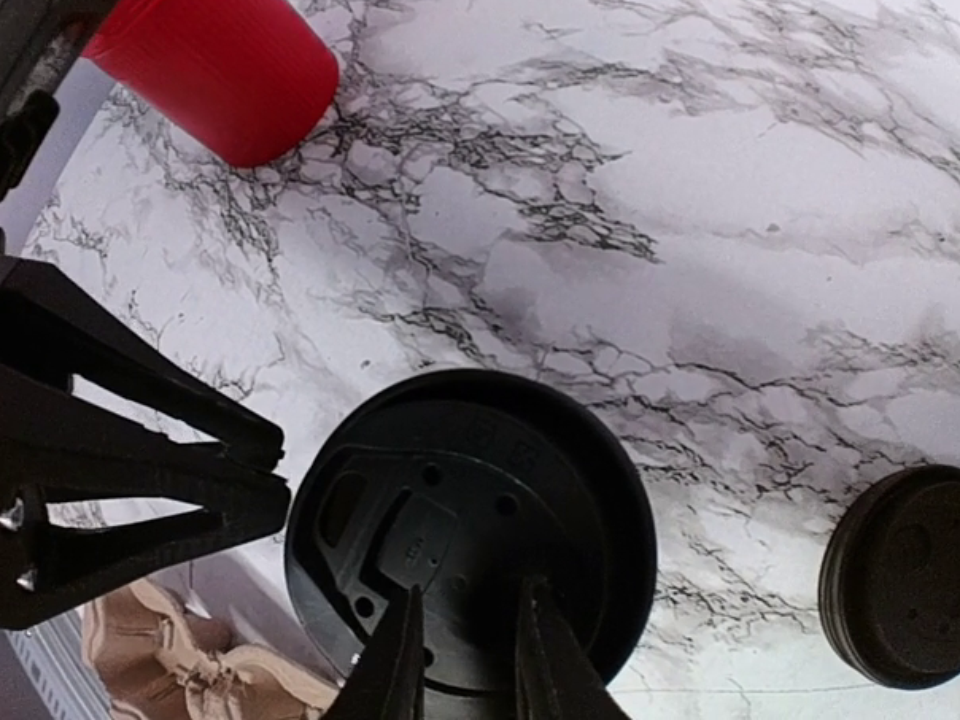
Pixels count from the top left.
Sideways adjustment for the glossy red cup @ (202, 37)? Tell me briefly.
Best guess: 0.134 m left.
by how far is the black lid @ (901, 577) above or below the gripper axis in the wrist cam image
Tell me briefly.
Target offset 0.050 m down.
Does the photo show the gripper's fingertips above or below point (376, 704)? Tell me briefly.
In the photo, the gripper's fingertips are above point (376, 704).
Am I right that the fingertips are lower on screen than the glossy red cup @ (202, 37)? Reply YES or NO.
YES.
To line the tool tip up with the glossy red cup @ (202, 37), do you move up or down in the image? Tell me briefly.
Head up to aim at the glossy red cup @ (202, 37).
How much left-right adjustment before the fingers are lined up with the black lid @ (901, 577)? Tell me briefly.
My estimate is 0.154 m right.
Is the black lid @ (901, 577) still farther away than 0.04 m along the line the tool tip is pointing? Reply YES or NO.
NO.
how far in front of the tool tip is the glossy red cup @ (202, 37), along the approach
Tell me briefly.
0.213 m more.
